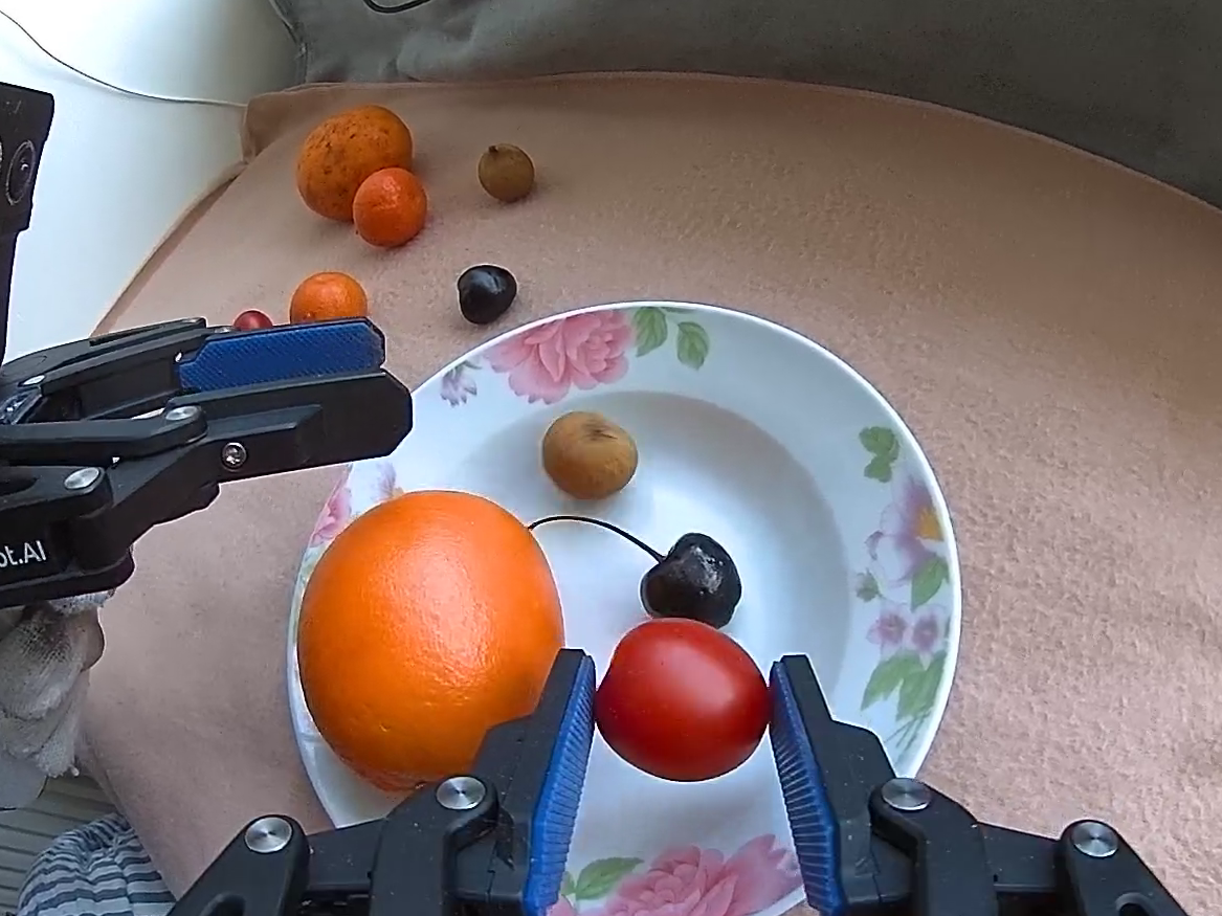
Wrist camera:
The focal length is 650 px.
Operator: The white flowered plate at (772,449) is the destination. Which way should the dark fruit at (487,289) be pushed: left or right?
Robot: Right.
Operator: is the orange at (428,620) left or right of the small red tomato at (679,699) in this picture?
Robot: Left.
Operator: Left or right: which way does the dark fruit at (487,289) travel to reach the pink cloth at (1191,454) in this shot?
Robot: Right.
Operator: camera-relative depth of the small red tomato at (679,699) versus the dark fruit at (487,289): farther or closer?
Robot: Closer.
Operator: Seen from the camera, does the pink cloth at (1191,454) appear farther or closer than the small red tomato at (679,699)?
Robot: Farther.
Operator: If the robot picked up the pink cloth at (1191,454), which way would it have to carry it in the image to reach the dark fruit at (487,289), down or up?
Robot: Up.
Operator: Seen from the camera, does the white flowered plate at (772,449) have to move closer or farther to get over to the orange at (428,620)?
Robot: Closer.
